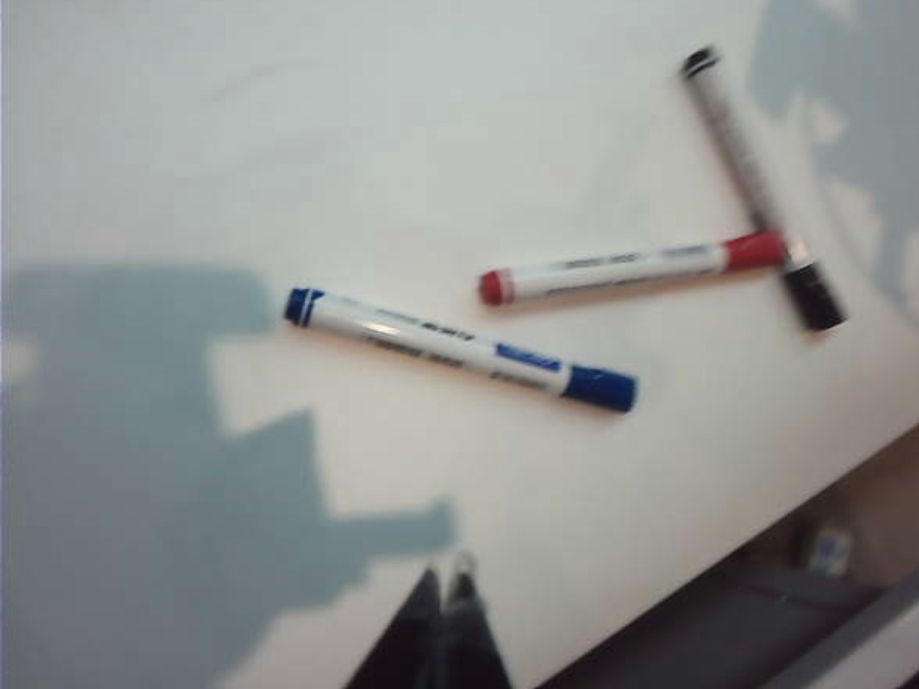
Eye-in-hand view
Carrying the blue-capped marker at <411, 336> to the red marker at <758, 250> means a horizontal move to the right in the frame.
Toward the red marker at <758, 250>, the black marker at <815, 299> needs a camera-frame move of 3 centimeters to the left, 2 centimeters up and 1 centimeter back.
